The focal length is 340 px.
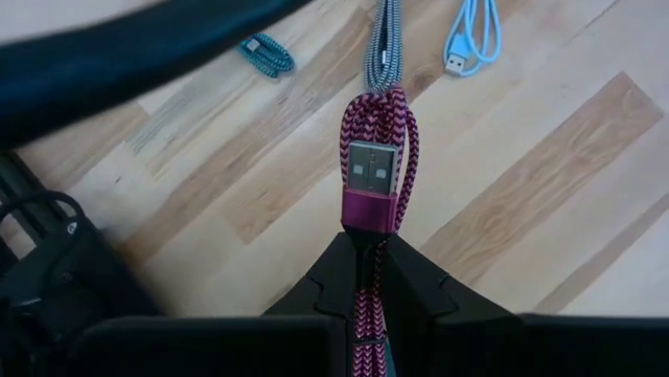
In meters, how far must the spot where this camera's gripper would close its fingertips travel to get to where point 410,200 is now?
0.16

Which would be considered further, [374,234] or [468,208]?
[468,208]

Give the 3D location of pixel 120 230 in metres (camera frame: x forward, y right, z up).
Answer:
(0.272, -0.175, -0.031)

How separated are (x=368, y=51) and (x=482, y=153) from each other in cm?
11.7

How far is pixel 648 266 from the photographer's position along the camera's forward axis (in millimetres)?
255

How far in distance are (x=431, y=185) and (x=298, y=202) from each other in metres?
0.10

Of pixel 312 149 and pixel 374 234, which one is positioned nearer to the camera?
pixel 374 234

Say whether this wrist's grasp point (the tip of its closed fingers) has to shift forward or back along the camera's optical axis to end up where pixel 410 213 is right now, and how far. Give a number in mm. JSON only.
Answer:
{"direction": "forward", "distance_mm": 153}

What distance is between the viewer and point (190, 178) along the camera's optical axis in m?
0.27

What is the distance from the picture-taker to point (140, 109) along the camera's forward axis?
271 mm

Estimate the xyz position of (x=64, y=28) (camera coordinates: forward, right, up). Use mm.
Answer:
(273, -222, 133)

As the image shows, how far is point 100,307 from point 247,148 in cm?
15.8

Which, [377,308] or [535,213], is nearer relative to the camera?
[377,308]

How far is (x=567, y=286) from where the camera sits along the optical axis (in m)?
0.26

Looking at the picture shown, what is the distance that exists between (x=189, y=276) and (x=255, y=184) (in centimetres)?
9.1

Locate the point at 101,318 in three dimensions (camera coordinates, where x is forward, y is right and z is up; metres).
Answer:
(0.243, -0.170, -0.092)

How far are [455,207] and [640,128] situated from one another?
0.501 feet

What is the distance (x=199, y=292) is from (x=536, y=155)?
0.934ft

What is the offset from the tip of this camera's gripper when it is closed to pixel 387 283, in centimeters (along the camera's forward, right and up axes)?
(-2.3, 0.3, -0.4)

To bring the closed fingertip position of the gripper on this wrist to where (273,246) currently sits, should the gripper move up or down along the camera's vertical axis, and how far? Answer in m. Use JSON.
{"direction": "down", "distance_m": 0.024}

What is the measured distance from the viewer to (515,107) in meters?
0.26

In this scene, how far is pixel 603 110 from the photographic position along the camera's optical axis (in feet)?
0.84

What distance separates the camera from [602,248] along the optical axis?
257 millimetres

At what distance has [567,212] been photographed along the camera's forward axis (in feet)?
0.84

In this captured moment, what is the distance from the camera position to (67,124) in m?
0.27
